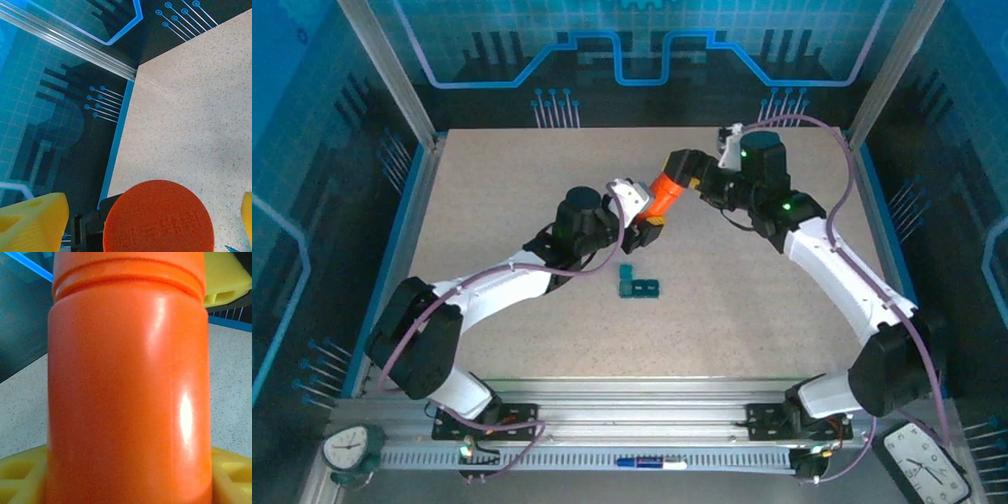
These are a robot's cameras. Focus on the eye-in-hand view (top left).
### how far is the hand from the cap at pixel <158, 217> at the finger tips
The Euclidean distance from the gripper fingertips to the cap at pixel <158, 217> is 1.0 centimeters.

